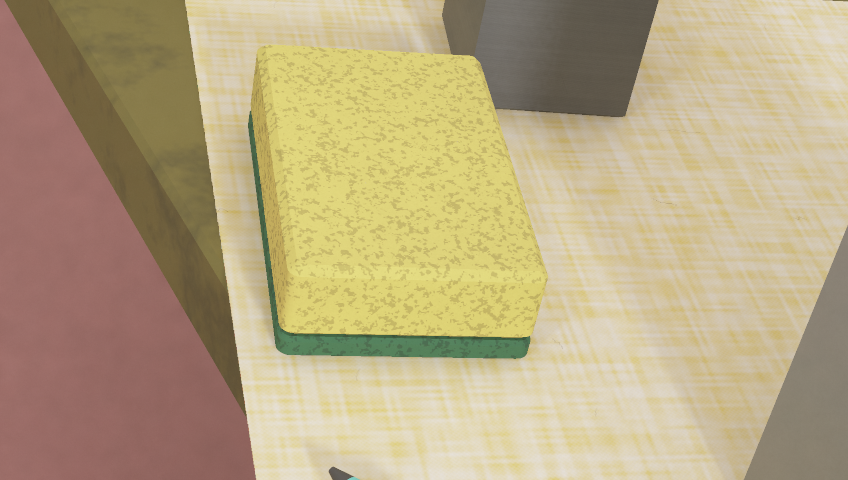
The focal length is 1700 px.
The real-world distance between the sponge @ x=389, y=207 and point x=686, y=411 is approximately 9 centimeters.
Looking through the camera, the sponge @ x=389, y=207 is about 40 centimeters away.
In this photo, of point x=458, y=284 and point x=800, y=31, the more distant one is point x=800, y=31.
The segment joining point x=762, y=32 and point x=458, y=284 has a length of 21 centimeters.
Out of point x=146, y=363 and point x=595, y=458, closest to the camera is point x=595, y=458.
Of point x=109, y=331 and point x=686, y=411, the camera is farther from point x=109, y=331.
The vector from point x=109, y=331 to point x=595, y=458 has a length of 134 centimeters.
